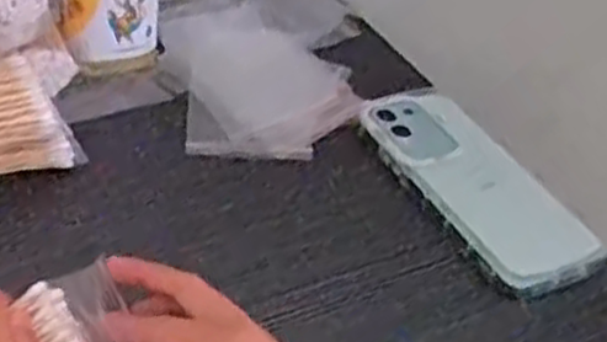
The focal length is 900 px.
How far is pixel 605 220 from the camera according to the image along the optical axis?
75.6 centimetres

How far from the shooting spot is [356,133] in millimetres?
583

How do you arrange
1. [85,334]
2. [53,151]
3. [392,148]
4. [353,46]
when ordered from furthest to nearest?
1. [353,46]
2. [392,148]
3. [53,151]
4. [85,334]

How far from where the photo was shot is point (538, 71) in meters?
0.68

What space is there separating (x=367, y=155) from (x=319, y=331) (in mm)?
114

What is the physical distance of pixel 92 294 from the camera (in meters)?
0.43

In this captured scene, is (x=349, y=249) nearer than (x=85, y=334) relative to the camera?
No

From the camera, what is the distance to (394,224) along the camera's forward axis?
0.55 meters

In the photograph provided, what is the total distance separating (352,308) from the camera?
55.8 cm

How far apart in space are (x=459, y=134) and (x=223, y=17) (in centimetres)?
19.0

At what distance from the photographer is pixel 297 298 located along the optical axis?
1.899 feet

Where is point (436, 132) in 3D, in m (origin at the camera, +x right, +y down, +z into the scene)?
(0.083, -0.024, 0.581)

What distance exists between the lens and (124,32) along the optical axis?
0.58 metres

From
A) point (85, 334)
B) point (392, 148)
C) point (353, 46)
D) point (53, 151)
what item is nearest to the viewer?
point (85, 334)

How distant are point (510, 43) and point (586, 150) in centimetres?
10.5

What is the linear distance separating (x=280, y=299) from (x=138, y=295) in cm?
15.5

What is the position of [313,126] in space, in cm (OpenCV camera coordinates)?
(0.6, -2.8, 57.1)

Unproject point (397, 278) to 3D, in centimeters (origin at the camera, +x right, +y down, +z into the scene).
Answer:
(5.5, 6.4, 54.5)

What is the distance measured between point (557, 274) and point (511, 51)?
0.23 meters

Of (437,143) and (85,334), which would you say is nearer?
(85,334)

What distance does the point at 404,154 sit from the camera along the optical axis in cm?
56.6

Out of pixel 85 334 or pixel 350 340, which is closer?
pixel 85 334

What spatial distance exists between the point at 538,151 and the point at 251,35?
27.2 cm
